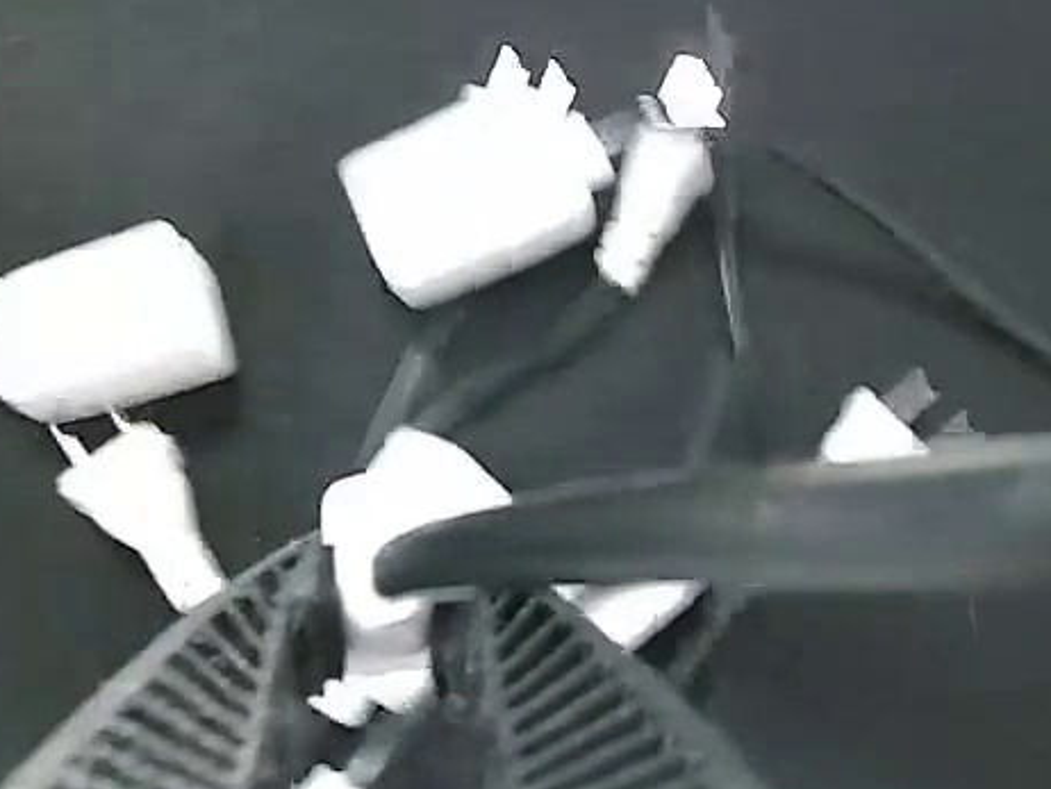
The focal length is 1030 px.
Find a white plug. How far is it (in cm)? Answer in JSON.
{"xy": [128, 487], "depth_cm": 22.0}
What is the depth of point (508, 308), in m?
0.245
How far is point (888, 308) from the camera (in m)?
0.241
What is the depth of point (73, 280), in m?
0.226
